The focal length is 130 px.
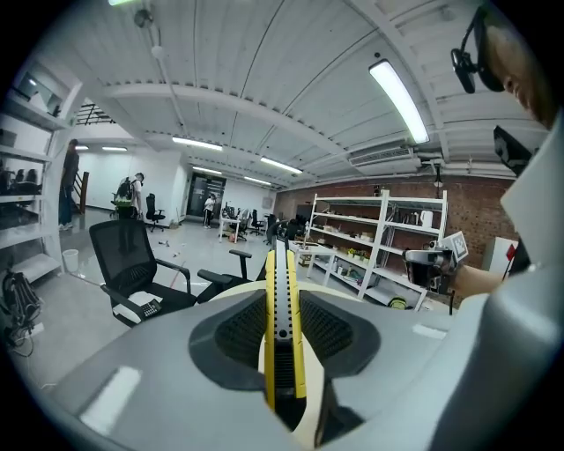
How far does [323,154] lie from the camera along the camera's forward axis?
294.7 cm

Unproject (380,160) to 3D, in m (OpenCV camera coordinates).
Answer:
(1.879, -1.194, 1.983)

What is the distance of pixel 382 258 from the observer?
2269 millimetres

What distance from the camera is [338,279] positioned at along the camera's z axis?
2749 millimetres

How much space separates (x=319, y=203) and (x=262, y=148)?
2.449 m

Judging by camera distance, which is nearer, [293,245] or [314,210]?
[293,245]

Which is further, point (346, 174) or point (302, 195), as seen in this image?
point (302, 195)

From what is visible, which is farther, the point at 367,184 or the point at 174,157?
the point at 174,157

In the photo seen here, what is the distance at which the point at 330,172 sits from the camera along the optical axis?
3951 millimetres

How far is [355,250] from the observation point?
2567 millimetres

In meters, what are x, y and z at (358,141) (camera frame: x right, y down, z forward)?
(1.501, -1.588, 2.065)

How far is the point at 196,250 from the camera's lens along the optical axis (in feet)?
9.354

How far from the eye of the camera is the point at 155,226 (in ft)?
11.874

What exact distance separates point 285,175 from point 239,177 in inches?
79.38

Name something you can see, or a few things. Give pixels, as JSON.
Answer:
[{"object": "utility knife", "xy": [283, 316]}]

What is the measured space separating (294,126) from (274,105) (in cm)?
48.7

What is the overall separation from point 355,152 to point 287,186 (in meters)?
3.815

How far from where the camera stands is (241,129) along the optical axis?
2445 millimetres
